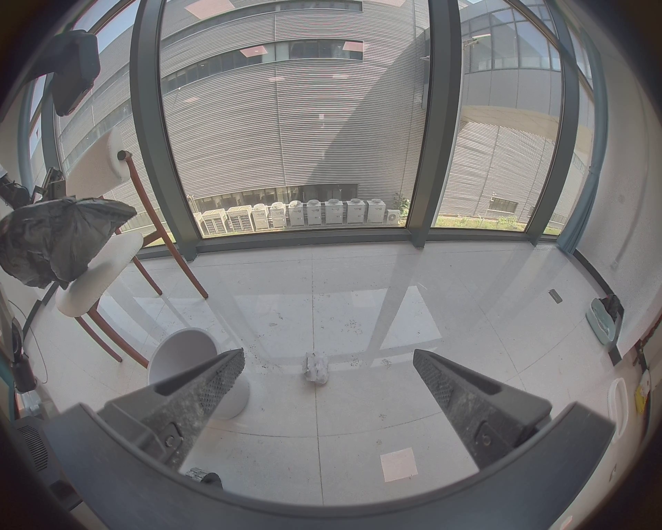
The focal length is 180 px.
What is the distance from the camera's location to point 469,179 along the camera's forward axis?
92.7 cm

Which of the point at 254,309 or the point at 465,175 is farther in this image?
the point at 465,175

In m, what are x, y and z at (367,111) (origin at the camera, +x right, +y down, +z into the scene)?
(0.186, -0.762, 0.704)

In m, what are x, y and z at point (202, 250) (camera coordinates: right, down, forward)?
(-0.834, -0.102, 1.027)

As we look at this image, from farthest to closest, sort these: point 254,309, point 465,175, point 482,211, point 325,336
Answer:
1. point 482,211
2. point 465,175
3. point 254,309
4. point 325,336

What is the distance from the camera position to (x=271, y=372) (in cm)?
53.6

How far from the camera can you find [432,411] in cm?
41.7

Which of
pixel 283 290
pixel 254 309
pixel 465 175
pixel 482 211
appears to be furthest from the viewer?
pixel 482 211

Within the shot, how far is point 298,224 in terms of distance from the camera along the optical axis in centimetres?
109.2

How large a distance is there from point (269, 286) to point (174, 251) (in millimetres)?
442

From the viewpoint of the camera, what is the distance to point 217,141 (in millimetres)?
722

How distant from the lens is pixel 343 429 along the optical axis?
40.6 centimetres

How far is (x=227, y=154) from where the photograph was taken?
2.546 ft

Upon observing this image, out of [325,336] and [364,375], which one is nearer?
[364,375]

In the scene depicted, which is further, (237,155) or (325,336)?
(237,155)

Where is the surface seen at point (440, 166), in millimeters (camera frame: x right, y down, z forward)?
(559, -498, 738)

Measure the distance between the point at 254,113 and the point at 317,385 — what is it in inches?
46.39

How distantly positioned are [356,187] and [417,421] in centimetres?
108.8

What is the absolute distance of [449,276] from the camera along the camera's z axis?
34.12 inches

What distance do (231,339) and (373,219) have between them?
3.315 feet

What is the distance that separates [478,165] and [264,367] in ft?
5.244

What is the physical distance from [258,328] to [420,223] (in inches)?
39.80

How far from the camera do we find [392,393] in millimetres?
479
